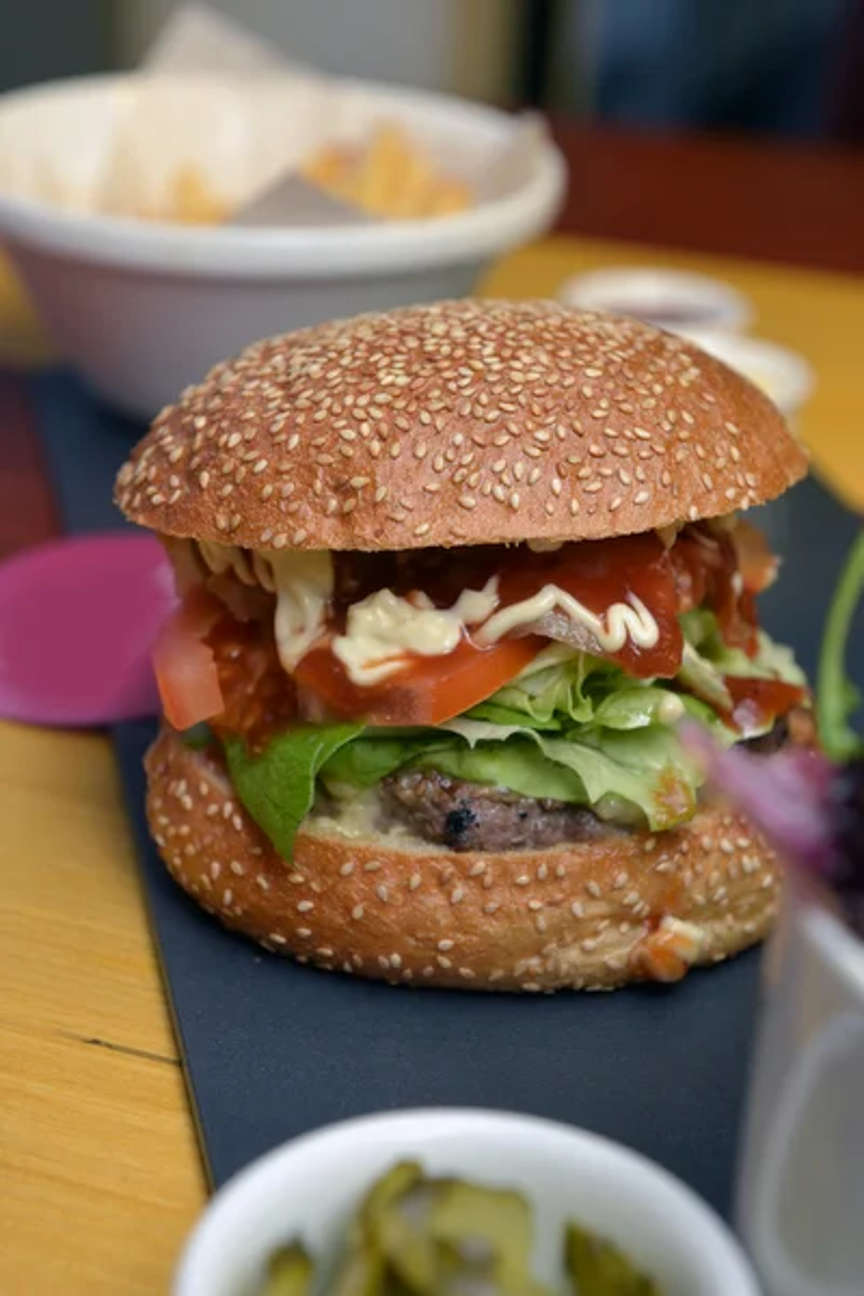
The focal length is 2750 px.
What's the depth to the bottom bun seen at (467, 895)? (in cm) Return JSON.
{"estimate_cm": 45.3}
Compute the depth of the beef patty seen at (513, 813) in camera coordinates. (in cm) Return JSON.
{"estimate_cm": 45.5}
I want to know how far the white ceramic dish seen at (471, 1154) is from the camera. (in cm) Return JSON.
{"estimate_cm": 35.5}
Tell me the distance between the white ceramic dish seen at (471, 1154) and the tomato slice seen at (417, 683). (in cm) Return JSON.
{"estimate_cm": 11.0}
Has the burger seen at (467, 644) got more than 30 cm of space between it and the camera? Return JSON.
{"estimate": true}
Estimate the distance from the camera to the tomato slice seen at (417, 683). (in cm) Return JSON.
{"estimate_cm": 44.7}
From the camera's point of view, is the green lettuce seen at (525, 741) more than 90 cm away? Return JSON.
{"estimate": false}
